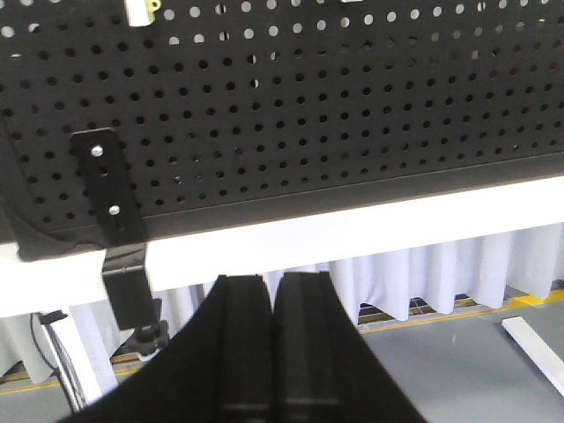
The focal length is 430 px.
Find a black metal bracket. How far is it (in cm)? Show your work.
Location: (102, 166)
Opposite edges: (95, 131), (141, 327)
Size in the image = sqrt((141 - 95)^2 + (327 - 131)^2) = 201 px
Physical size ≈ 14.7 cm
Depth = focal length * physical size / size in the image = 430 * 14.7 / 201 = 31.4 cm
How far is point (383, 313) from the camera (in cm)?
136.7
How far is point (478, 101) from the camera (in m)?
0.319
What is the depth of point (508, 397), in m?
1.103
